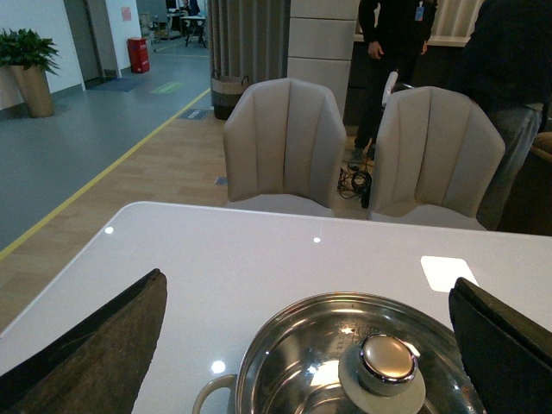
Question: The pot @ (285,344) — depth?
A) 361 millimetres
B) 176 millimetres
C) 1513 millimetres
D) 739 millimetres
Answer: A)

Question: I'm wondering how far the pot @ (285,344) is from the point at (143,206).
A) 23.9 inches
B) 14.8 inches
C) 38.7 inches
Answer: A)

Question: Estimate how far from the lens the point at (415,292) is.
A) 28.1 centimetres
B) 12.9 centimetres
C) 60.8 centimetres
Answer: C)

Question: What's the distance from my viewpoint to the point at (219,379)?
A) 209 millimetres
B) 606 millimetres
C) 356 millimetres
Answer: C)

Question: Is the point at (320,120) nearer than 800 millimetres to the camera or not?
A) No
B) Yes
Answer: A)

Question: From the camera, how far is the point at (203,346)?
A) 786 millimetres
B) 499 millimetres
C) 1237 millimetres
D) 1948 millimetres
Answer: B)

